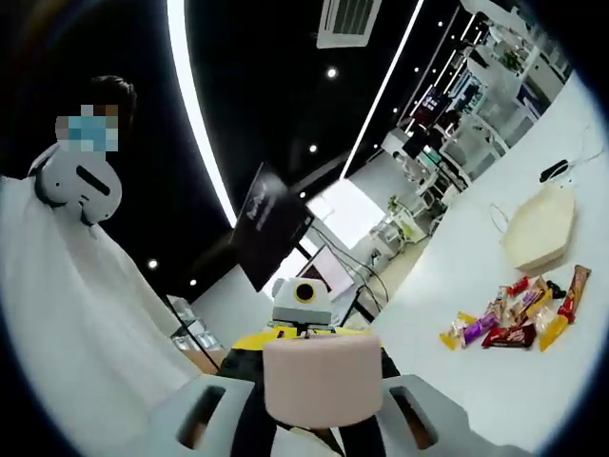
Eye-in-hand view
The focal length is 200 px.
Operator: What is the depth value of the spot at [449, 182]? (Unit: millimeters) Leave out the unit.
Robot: 3194
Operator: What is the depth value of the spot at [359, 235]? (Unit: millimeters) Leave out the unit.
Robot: 5285
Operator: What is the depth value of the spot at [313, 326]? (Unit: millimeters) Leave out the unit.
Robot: 238
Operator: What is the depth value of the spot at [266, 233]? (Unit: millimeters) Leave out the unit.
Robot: 899
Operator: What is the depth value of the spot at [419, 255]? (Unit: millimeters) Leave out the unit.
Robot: 3123
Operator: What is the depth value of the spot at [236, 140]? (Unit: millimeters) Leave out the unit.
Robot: 2499
